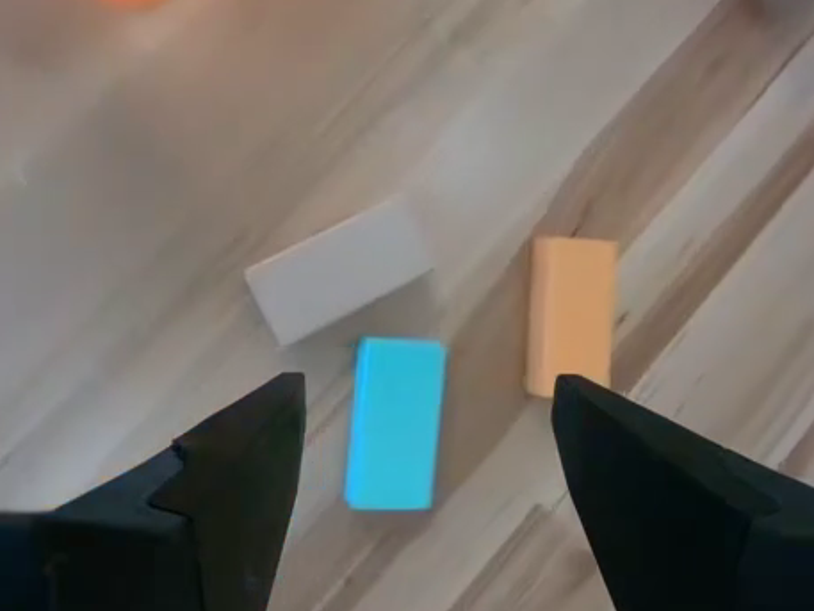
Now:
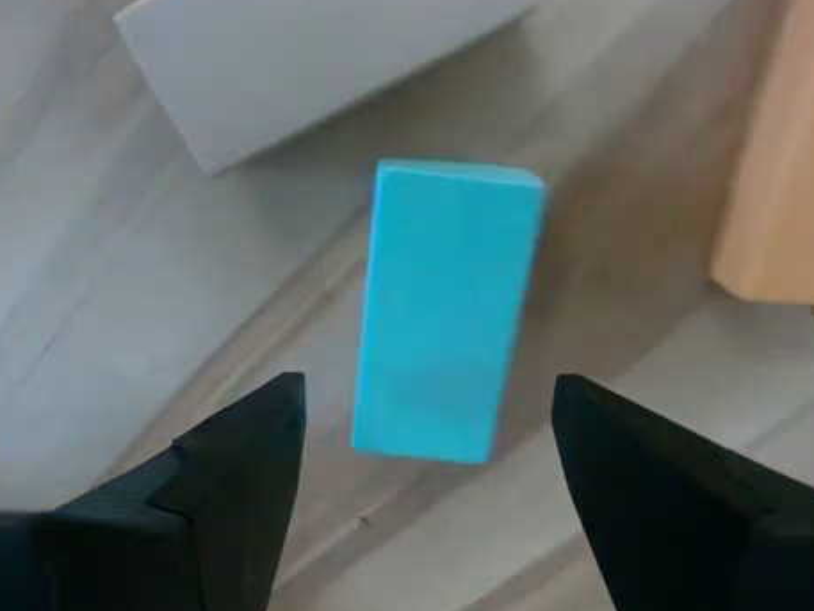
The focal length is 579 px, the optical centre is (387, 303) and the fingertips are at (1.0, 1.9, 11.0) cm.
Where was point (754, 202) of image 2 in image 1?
[540, 343]
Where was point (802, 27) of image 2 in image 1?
[540, 272]
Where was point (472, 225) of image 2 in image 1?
[419, 365]
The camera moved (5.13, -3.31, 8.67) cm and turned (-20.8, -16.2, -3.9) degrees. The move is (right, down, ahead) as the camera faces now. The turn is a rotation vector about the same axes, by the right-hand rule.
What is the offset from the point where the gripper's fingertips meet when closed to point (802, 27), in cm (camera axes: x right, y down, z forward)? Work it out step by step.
In image 1: (540, 272)
Lens distortion: small, but there's too little parallax to triangulate reliably
Depth by eye ≈ 9.2 cm
Right of the camera = (x − centre x) × depth ÷ focal length = (802 − 387) × 9.2 ÷ 579 = 6.6 cm
Down from the camera = (y − centre y) × depth ÷ focal length = (27 − 303) × 9.2 ÷ 579 = -4.4 cm
From the fingertips = (right, down, depth) − fingertips = (6.6, -4.4, 9.2) − (1.0, 1.9, 11.0) = (5.6, -6.3, -1.8) cm
Between the fingers? no
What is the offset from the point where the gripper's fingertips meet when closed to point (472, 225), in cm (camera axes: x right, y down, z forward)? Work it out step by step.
In image 1: (419, 365)
Lens distortion: small
Without the rotation = (419, 365) rotated by (20.8, 16.2, 3.9) degrees = (599, 156)
Parallax in x = 599 − 472 = 127 px
Pixels from centre = 599 − 387 = 212 px
Depth = (focal length × move right − pixels from centre × move ahead) ÷ parallax = (579 × 5.13 − 212 × 8.67) ÷ 127 = (2970.27 − 1838.04) ÷ 127 = 1132.23 ÷ 127 = 8.9 cm
Right of the camera = (x − centre x) × depth ÷ focal length = (472 − 387) × 8.9 ÷ 579 = 1.3 cm
Down from the camera = (y − centre y) × depth ÷ focal length = (225 − 303) × 8.9 ÷ 579 = -1.2 cm
From the fingertips = (right, down, depth) − fingertips = (1.3, -1.2, 8.9) − (1.0, 1.9, 11.0) = (0.3, -3.1, -2.1) cm
Between the fingers? no
